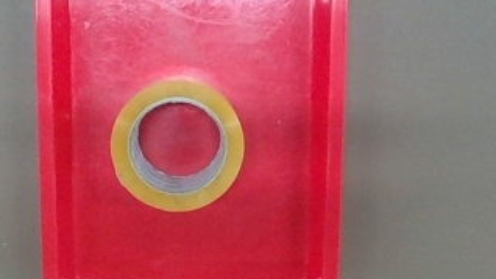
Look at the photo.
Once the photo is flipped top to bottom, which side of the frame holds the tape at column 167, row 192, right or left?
left

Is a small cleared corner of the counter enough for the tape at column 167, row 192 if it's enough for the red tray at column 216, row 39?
yes

